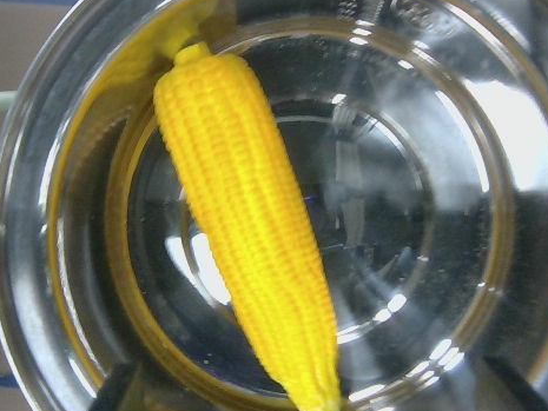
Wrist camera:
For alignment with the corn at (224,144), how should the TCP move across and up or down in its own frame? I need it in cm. Left 3.0 centimetres; up 6.3 centimetres
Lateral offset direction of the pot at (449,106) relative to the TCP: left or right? Right
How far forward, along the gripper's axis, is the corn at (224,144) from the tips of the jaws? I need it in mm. Approx. 80 millimetres
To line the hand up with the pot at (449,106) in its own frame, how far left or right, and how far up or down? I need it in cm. Right 7.9 centimetres; up 8.0 centimetres
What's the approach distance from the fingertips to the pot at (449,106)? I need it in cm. Approx. 12.3 centimetres
